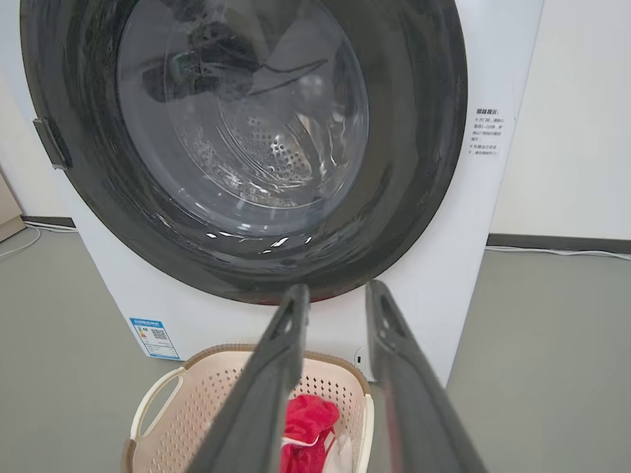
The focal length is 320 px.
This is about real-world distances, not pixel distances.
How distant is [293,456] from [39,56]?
0.582 meters

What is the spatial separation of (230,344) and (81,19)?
0.457m

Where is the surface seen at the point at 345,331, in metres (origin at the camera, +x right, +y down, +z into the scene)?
(0.053, 0.168, 0.560)

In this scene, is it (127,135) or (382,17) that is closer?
(382,17)

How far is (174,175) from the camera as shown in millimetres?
486

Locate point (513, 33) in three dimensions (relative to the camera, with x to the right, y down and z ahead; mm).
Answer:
(198, -205, 324)

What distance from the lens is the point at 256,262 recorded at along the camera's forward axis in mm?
488

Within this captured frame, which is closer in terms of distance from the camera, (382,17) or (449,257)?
(382,17)

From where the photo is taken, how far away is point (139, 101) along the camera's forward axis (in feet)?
1.450

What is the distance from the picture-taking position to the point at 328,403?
502mm

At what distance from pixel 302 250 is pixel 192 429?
0.345 meters

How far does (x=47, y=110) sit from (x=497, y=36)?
1.699 ft

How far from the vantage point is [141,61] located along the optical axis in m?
0.417

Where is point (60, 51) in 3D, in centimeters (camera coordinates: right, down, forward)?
(-29.0, -21.0, 38.5)

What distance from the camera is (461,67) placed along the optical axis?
33.2 cm

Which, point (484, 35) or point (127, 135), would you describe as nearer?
point (484, 35)

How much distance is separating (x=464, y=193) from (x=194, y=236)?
38.5cm

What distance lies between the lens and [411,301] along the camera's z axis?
51.6cm

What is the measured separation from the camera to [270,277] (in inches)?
19.19

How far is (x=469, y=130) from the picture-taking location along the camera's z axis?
374 millimetres

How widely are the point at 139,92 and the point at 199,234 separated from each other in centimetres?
19.7
